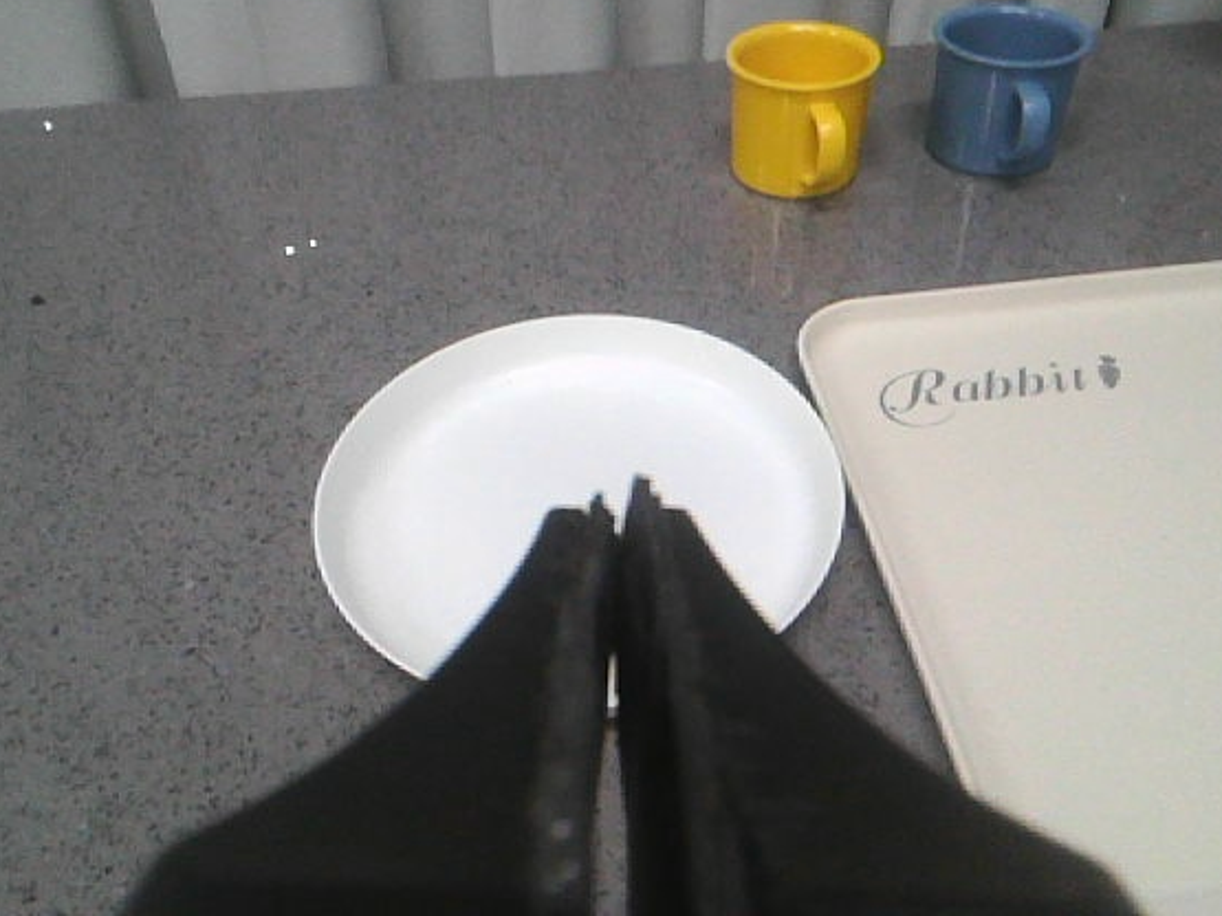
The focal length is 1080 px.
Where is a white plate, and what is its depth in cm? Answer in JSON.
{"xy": [525, 419], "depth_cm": 43.6}
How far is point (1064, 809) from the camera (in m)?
0.301
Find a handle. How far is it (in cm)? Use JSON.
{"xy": [828, 122], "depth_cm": 51.0}
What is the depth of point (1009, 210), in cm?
54.2
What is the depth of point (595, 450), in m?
0.422
